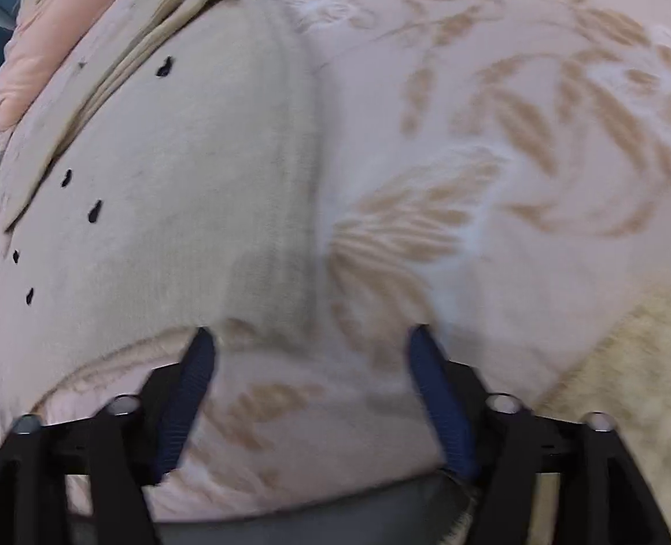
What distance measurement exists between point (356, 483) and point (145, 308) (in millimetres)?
133

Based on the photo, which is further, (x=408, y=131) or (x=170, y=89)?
(x=170, y=89)

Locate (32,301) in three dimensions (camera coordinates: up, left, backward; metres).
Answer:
(-0.036, 0.298, -0.262)

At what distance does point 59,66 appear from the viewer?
0.668 meters

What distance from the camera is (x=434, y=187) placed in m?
0.128

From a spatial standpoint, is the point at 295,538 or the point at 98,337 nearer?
the point at 295,538

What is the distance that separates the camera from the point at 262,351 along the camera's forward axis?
0.485 feet

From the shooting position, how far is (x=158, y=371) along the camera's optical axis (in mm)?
88

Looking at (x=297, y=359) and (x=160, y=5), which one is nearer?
(x=297, y=359)

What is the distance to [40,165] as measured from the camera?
14.01 inches

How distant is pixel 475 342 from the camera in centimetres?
11.6

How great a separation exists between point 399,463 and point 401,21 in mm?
206

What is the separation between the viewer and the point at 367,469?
129mm

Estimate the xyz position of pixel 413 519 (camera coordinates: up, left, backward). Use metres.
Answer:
(-0.108, -0.036, -0.127)

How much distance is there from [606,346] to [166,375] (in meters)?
0.139

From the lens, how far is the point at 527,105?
0.115 meters

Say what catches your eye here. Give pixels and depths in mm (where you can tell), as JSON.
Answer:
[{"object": "cream fluffy rug", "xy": [668, 405]}, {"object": "bare bedspread", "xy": [539, 87], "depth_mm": 113}]

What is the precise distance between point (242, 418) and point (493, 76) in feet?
0.604
